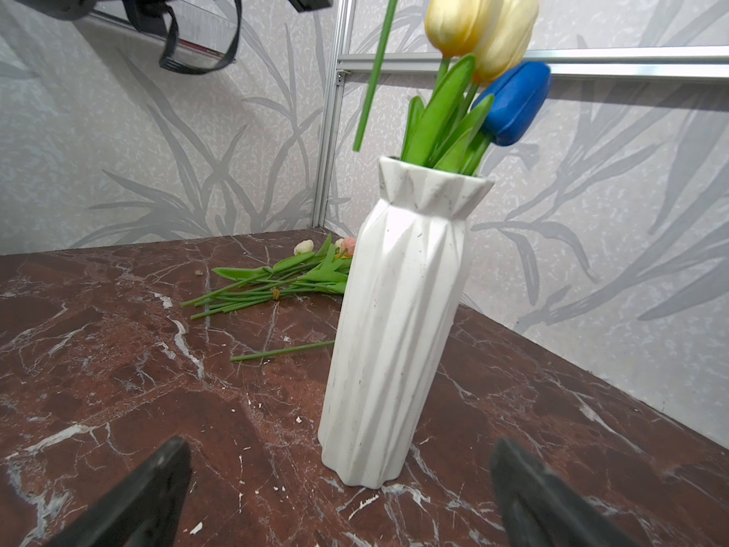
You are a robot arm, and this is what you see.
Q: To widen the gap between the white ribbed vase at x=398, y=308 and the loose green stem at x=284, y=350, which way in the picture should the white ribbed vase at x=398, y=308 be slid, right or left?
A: right
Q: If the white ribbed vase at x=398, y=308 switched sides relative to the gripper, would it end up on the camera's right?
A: no
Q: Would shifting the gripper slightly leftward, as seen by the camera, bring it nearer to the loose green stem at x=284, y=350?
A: yes
